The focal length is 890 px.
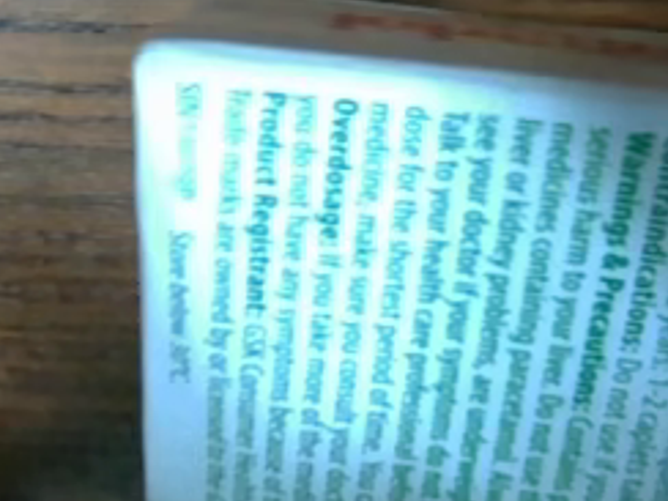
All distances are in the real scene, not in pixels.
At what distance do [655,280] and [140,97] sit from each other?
37mm

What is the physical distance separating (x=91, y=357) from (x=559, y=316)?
5.9 cm

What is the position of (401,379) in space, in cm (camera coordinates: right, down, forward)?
(0.5, 0.9, 6.6)

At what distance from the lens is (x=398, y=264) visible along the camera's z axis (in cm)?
6.2

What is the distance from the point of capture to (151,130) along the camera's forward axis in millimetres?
61

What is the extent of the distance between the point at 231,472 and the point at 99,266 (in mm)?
33

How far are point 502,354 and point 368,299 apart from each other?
0.41 inches

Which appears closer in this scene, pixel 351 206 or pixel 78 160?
pixel 351 206

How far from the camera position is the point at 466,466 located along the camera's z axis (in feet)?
0.23

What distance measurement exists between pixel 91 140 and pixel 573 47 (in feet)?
0.16

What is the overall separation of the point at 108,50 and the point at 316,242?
1.42 inches

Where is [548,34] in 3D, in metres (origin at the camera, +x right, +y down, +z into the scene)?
(0.017, -0.018, 0.072)

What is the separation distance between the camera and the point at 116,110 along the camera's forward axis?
0.289ft

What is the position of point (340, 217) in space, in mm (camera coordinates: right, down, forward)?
(0, -2, 62)

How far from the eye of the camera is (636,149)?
57 millimetres

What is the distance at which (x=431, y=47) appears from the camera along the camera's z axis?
0.207 ft

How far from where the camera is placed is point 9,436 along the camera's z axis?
0.11 m

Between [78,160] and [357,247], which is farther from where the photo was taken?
[78,160]

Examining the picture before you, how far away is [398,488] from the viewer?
0.236ft

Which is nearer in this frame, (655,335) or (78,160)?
(655,335)

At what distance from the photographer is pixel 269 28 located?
0.211ft
